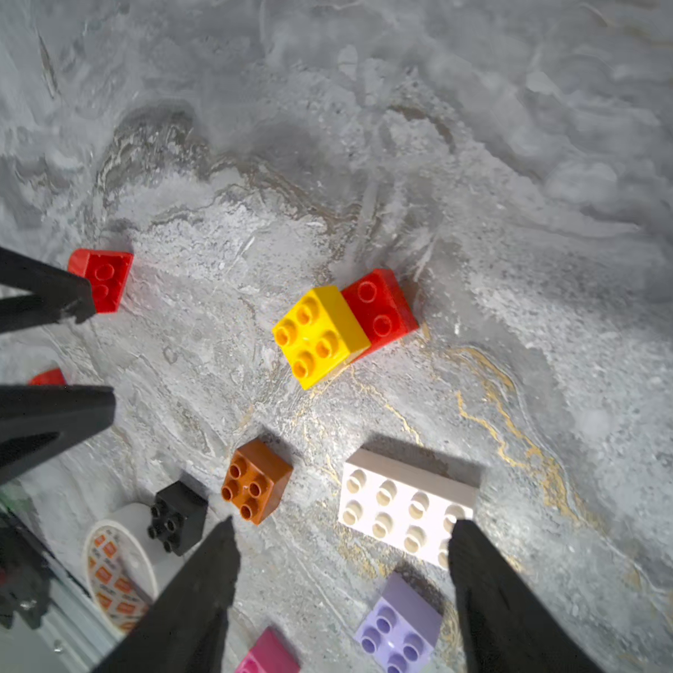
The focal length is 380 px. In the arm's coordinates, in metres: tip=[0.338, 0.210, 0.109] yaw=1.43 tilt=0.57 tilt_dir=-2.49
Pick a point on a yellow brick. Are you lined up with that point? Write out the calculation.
Yellow brick: pixel (321, 340)
Where the gripper would land: (434, 424)
Gap right in the picture ≈ -0.039 m
Gap up in the picture ≈ 0.042 m
Picture right, in the arm's axes = (cos(yaw), sin(yaw)) = (cos(1.43), sin(1.43)) = (0.140, 0.990)
Picture up, in the arm's axes = (-sin(yaw), cos(yaw)) = (-0.990, 0.140)
Move = gap right × picture right + gap up × picture up = -0.039 × (0.140, 0.990) + 0.042 × (-0.990, 0.140) = (-0.047, -0.033) m
New position = tip + move = (0.338, 0.210) + (-0.047, -0.033) = (0.291, 0.177) m
Distance to move = √((-0.047)² + (-0.033)²) = 0.057 m
Lined up (within 0.02 m)? 0.057 ≥ 0.02, so no
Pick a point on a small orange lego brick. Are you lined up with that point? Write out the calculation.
Small orange lego brick: pixel (257, 475)
Where the gripper would land: (434, 424)
Gap right in the picture ≈ -0.098 m
Gap up in the picture ≈ -0.037 m
Picture right, in the arm's axes = (cos(yaw), sin(yaw)) = (cos(1.43), sin(1.43)) = (0.140, 0.990)
Picture up, in the arm's axes = (-sin(yaw), cos(yaw)) = (-0.990, 0.140)
Move = gap right × picture right + gap up × picture up = -0.098 × (0.140, 0.990) + (-0.037) × (-0.990, 0.140) = (0.023, -0.102) m
New position = tip + move = (0.338, 0.210) + (0.023, -0.102) = (0.361, 0.108) m
Distance to move = √(0.023² + (-0.102)²) = 0.105 m
Lined up (within 0.02 m)? 0.105 ≥ 0.02, so no
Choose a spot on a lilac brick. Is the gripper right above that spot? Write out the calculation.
Lilac brick: pixel (399, 629)
Where the gripper would land: (434, 424)
Gap right in the picture ≈ -0.012 m
Gap up in the picture ≈ -0.094 m
Picture right, in the arm's axes = (cos(yaw), sin(yaw)) = (cos(1.43), sin(1.43)) = (0.140, 0.990)
Picture up, in the arm's axes = (-sin(yaw), cos(yaw)) = (-0.990, 0.140)
Move = gap right × picture right + gap up × picture up = -0.012 × (0.140, 0.990) + (-0.094) × (-0.990, 0.140) = (0.091, -0.025) m
New position = tip + move = (0.338, 0.210) + (0.091, -0.025) = (0.429, 0.185) m
Distance to move = √(0.091² + (-0.025)²) = 0.094 m
Lined up (within 0.02 m)? 0.094 ≥ 0.02, so no
